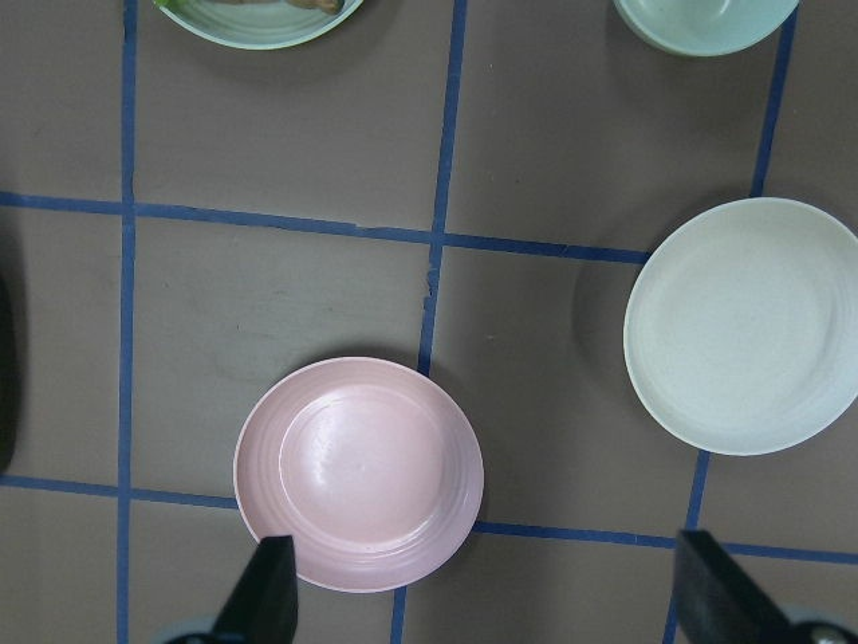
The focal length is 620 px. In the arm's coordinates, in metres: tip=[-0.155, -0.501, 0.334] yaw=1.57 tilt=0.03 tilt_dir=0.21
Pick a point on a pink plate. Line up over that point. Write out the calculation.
Pink plate: at (358, 462)
Going straight down, the gripper lands at: (448, 335)
Error right in the picture ≈ -0.078 m
Error up in the picture ≈ -0.105 m
Picture right, in the arm's axes = (cos(yaw), sin(yaw)) = (cos(1.57), sin(1.57)) = (0.001, 1.000)
Picture up, in the arm's axes = (-sin(yaw), cos(yaw)) = (-1.000, 0.001)
Move = error right × picture right + error up × picture up = -0.078 × (0.001, 1.000) + (-0.105) × (-1.000, 0.001) = (0.105, -0.078) m
Target = tip + move = (-0.155, -0.501) + (0.105, -0.078) = (-0.050, -0.579) m
Distance to move = √(0.105² + (-0.078)²) = 0.131 m
Lined up to begin with (within 0.02 m)? 0.131 ≥ 0.02, so no
